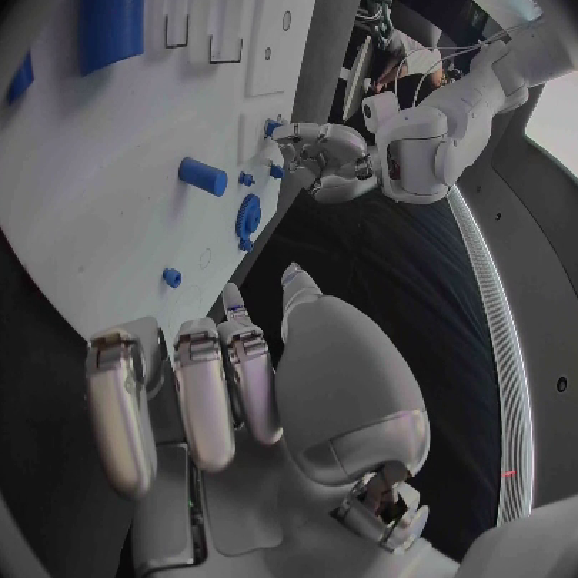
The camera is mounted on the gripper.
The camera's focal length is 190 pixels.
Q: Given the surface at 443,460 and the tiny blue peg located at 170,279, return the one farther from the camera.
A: the surface at 443,460
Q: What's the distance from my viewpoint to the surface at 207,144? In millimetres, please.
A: 148 millimetres
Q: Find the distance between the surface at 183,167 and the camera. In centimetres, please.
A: 12.4 centimetres
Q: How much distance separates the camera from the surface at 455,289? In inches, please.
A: 42.6 inches
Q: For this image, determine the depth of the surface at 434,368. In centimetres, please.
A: 72.4 centimetres
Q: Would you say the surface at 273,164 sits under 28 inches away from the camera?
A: yep
